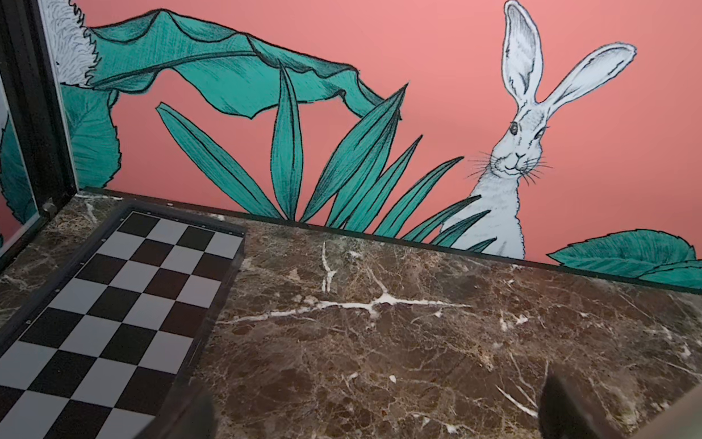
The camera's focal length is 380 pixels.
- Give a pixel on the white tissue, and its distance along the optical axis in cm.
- The camera can't see the white tissue from here.
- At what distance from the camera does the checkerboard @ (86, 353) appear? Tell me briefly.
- The estimated depth of the checkerboard @ (86, 353) from the camera is 28.7 cm.
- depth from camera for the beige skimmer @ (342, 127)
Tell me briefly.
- I don't see a beige skimmer.
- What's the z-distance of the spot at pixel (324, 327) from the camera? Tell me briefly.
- The camera is separated from the spot at pixel (324, 327) by 38.5 cm.
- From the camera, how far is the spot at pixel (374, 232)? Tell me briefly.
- Measured from the camera, the spot at pixel (374, 232) is 53.4 cm away.
